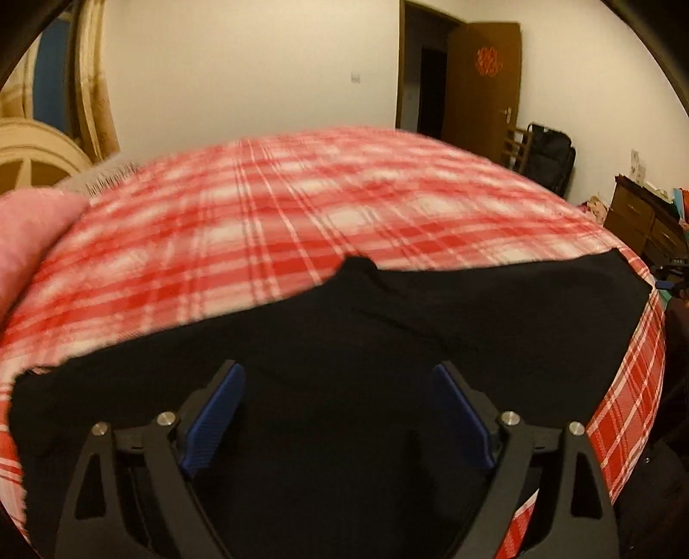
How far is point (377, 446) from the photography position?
11.9 centimetres

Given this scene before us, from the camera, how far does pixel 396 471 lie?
0.109 meters

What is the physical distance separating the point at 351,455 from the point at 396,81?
2.733m

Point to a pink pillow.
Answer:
(30, 241)

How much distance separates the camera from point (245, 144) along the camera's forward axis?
940 mm

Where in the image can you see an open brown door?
[482, 86]

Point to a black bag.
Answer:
[549,155]

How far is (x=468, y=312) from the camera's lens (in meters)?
0.193

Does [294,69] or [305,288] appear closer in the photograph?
[305,288]

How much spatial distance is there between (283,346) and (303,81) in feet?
7.451

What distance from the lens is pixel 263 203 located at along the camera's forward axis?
388 millimetres

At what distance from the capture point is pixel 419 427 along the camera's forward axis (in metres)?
0.127

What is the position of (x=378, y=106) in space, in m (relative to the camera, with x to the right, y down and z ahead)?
(0.386, -1.716, 1.955)

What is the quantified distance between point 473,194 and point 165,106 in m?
2.124

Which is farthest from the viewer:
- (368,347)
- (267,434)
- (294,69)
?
(294,69)

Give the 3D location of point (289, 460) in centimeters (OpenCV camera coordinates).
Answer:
(-2.4, 8.3, 11.1)

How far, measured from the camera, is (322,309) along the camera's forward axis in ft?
0.614

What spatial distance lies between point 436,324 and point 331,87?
2.328 meters

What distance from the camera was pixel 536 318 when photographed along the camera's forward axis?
194 millimetres

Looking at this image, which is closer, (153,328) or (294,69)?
(153,328)
